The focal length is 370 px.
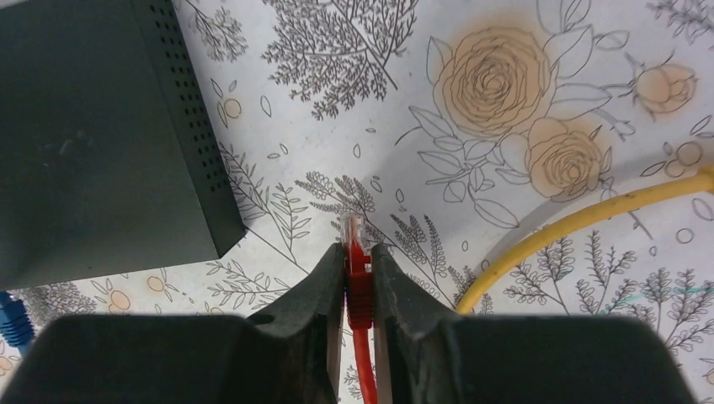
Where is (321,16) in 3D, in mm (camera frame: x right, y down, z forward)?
(-14, -69, 131)

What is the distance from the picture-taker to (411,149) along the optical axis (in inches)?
5.58

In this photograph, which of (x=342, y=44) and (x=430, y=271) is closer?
(x=342, y=44)

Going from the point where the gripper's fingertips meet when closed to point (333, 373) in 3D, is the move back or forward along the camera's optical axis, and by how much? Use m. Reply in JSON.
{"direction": "back", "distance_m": 0.057}

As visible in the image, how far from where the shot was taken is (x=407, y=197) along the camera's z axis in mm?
148

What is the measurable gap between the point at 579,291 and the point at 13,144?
0.229m

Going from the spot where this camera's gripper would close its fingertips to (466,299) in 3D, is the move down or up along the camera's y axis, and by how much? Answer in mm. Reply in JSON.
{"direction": "down", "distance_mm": 21}

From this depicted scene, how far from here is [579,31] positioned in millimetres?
122

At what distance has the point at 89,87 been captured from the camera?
124 mm

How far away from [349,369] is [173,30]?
16.4 centimetres

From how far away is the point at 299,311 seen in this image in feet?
0.257

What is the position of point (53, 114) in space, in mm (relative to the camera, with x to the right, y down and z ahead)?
(-109, -33, 128)

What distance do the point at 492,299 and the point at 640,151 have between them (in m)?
0.080

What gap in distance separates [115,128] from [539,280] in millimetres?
174

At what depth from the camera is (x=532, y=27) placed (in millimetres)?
124

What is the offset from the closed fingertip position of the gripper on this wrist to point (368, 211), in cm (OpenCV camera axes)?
(0.4, -1.6, 0.3)

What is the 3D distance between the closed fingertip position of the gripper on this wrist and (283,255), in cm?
3.7

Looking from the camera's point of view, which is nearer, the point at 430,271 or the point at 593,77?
the point at 593,77

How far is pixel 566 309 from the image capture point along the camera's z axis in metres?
0.155

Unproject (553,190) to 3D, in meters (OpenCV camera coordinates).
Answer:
(0.074, -0.006, 0.140)

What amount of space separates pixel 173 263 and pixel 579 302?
0.168 meters

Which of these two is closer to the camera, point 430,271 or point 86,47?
point 86,47

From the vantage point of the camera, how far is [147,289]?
0.179m

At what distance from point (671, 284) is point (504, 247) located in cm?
6.8

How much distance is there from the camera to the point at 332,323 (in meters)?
0.088
